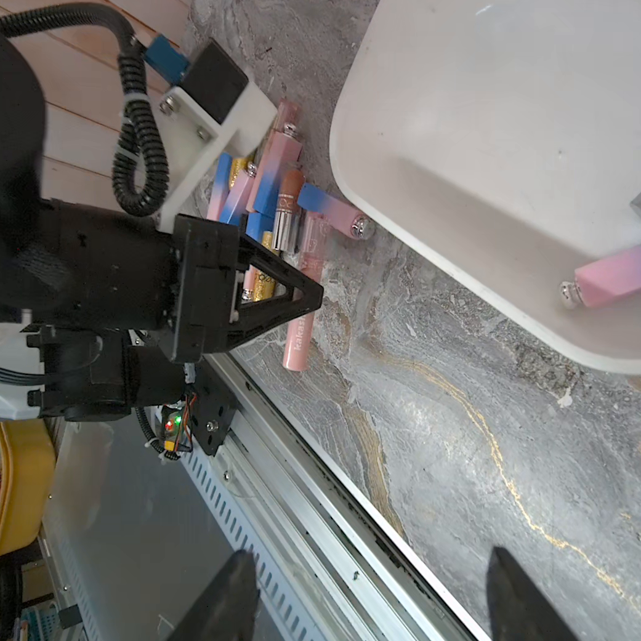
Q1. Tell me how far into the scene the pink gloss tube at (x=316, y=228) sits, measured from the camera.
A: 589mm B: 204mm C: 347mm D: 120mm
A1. C

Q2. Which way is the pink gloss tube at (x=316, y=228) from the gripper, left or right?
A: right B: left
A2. B

